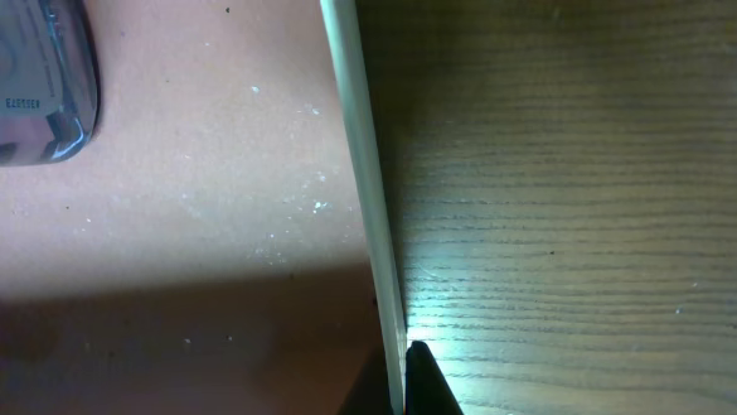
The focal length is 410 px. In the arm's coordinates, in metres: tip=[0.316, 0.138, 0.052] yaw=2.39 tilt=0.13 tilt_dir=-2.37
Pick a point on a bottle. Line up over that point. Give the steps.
Bottle: at (48, 86)
Going straight down, the gripper lands at: (399, 268)
Offset right in the picture ≈ -0.110 m
Offset up in the picture ≈ 0.066 m
Picture right, in the arm's axes = (cos(yaw), sin(yaw)) = (cos(2.39), sin(2.39)) = (-0.731, 0.683)
Picture up, in the arm's axes = (-sin(yaw), cos(yaw)) = (-0.683, -0.731)
Move = offset right × picture right + offset up × picture up = -0.110 × (-0.731, 0.683) + 0.066 × (-0.683, -0.731) = (0.035, -0.123) m
New position = tip + move = (0.316, 0.138) + (0.035, -0.123) = (0.351, 0.015) m
Distance to move = √(0.035² + (-0.123)²) = 0.128 m
Already lined up (within 0.02 m)? 0.128 ≥ 0.02, so no
